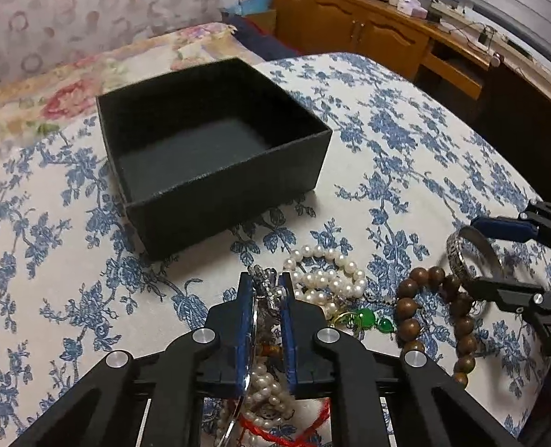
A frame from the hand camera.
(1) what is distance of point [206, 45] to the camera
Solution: Along the camera's viewing axis, point [206, 45] is 38.7 inches out.
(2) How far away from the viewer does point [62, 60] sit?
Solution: Point [62, 60] lies at roughly 48.0 inches from the camera.
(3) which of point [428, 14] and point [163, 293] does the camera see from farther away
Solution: Of point [428, 14] and point [163, 293], the more remote from the camera is point [428, 14].
